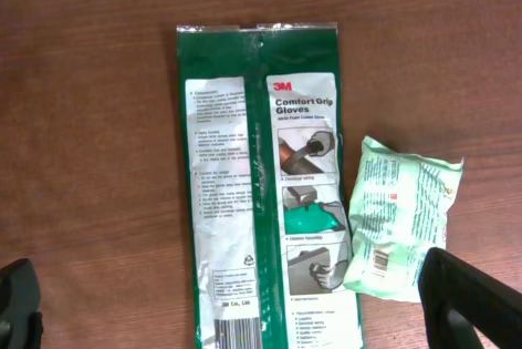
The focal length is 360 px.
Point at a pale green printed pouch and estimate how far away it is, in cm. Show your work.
Location: (403, 198)
Opposite edges: (381, 297), (413, 154)
Span in the image = √((413 - 381)² + (297 - 154)²) = 147 px
True span ≈ 11.5 cm
Depth = focal length × true span / span in the image = 360 × 11.5 / 147 = 28.2 cm
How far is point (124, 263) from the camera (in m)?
0.30
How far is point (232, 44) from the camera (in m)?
0.31
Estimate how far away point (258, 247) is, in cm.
29.0
